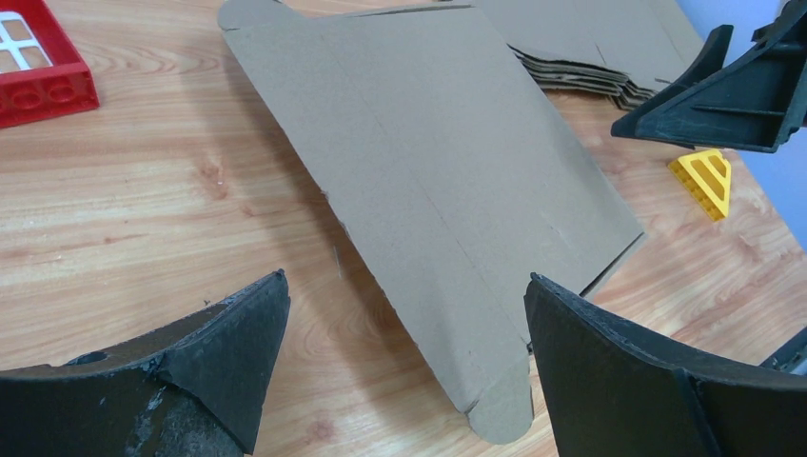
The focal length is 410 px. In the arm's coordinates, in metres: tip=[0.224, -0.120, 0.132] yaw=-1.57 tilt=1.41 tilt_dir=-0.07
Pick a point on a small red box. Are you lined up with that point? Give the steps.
Small red box: at (46, 92)
Spot straight below the gripper: (323, 352)
Offset right in the image ≈ -0.174 m
Offset up in the image ≈ 0.116 m
Image right, in the arm's axes = (cos(yaw), sin(yaw)) = (cos(-1.57), sin(-1.57)) = (0.001, -1.000)
Image up, in the arm's axes = (-sin(yaw), cos(yaw)) = (1.000, 0.001)
Move = offset right * image right + offset up * image up = -0.174 * (0.001, -1.000) + 0.116 * (1.000, 0.001) = (0.116, 0.174) m
New position = tip + move = (0.224, -0.120) + (0.116, 0.174) = (0.340, 0.054) m
Length of the move = sqrt(0.116^2 + 0.174^2) = 0.209 m
Lined up (within 0.02 m)? 0.209 >= 0.02, so no
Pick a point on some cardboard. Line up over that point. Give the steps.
Cardboard: at (475, 200)
Spot straight below the gripper: (323, 352)
Offset right in the image ≈ 0.075 m
Offset up in the image ≈ 0.093 m
Image right, in the arm's axes = (cos(yaw), sin(yaw)) = (cos(-1.57), sin(-1.57)) = (0.001, -1.000)
Image up, in the arm's axes = (-sin(yaw), cos(yaw)) = (1.000, 0.001)
Move = offset right * image right + offset up * image up = 0.075 * (0.001, -1.000) + 0.093 * (1.000, 0.001) = (0.093, -0.075) m
New position = tip + move = (0.224, -0.120) + (0.093, -0.075) = (0.317, -0.195) m
Length of the move = sqrt(0.093^2 + (-0.075)^2) = 0.119 m
Lined up to begin with (within 0.02 m)? 0.119 >= 0.02, so no
